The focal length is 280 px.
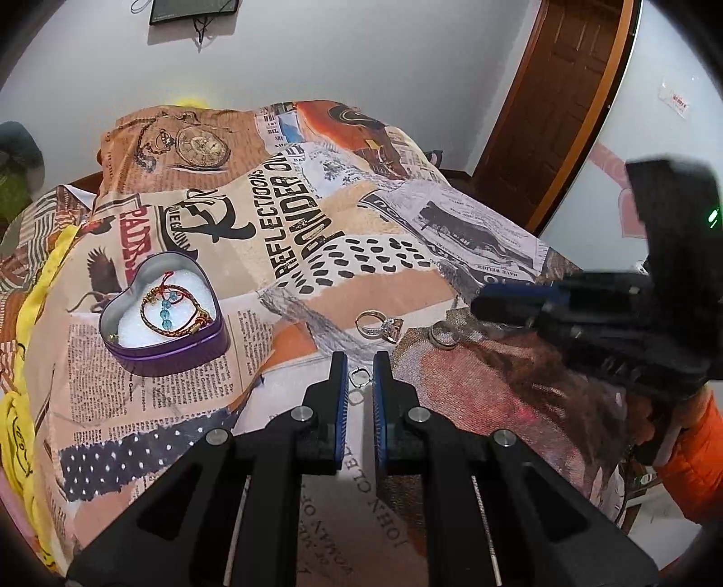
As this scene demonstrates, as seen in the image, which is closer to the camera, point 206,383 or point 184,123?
point 206,383

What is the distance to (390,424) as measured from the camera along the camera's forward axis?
77 mm

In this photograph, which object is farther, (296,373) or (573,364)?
(296,373)

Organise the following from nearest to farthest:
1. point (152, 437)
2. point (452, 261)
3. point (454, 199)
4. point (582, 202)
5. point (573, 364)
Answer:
point (573, 364)
point (152, 437)
point (452, 261)
point (454, 199)
point (582, 202)

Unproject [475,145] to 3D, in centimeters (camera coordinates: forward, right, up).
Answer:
(191.3, 92.0, 119.2)

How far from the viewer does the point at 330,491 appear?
9.7 cm

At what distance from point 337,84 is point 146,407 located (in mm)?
1572

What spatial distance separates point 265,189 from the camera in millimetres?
312

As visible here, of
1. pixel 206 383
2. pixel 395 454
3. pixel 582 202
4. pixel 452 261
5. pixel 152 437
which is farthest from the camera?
pixel 582 202

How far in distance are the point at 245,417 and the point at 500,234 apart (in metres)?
0.377

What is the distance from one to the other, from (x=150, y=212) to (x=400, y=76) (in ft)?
5.265

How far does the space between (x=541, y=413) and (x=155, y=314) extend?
263 mm

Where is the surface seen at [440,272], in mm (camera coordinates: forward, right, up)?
(229, 66, 16)

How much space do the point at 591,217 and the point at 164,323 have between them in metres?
1.326

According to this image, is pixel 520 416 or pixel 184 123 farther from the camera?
pixel 184 123

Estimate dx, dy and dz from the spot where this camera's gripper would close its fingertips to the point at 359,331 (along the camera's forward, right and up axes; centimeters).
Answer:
(4.4, -0.2, 1.0)

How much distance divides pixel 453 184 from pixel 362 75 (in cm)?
116.9

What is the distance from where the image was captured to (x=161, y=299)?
0.173 metres

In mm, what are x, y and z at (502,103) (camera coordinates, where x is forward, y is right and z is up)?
(1551, 1065, 1431)

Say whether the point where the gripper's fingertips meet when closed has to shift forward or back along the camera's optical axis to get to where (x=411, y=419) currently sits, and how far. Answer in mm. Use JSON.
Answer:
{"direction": "back", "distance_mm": 55}

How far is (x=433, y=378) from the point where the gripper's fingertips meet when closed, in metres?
0.051

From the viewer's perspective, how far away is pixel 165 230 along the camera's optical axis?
23.4 cm

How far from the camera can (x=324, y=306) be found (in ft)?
0.587

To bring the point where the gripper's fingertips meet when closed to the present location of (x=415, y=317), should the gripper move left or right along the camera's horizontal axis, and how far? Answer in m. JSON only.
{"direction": "right", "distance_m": 0.037}

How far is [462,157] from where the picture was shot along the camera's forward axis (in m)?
1.975

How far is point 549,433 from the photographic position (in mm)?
111

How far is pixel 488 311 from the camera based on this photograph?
0.496 feet
